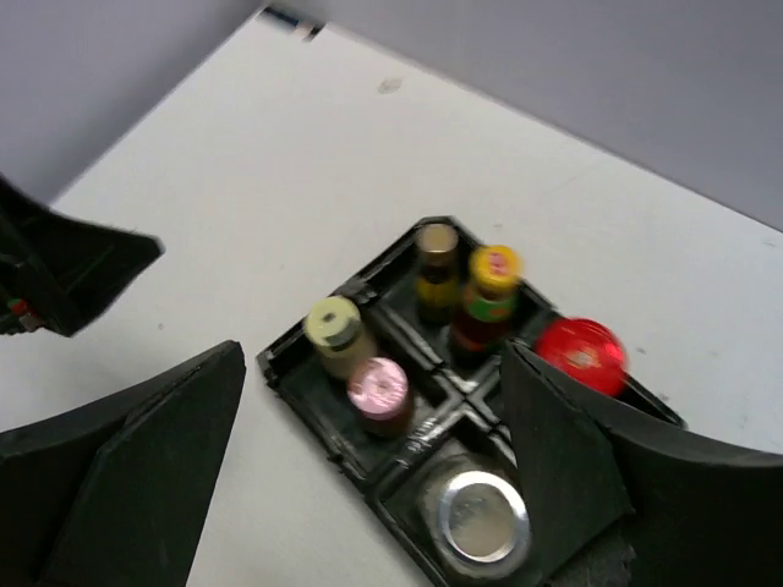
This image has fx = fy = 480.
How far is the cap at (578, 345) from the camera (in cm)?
35.1
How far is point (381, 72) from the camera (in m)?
0.682
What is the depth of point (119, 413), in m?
0.087
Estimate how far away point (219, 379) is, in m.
0.128
